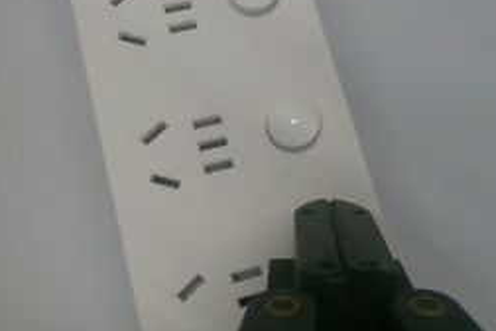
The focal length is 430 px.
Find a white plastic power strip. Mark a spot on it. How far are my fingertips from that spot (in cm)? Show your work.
Where the fingertips would meet: at (316, 233), depth ≈ 11.2 cm
White plastic power strip: at (229, 140), depth ≈ 11.1 cm
Ahead = object depth - fingertip depth = 11.1 - 11.2 = -0.1 cm
Right of the fingertips ≈ -2.3 cm
Down from the fingertips ≈ -2.4 cm
Distance = √(ahead² + right² + down²) = √((-0.1)² + (-2.3)² + (-2.4)²) = 3.3 cm
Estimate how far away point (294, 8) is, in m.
0.120
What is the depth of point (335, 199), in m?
0.105
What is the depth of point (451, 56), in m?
0.157
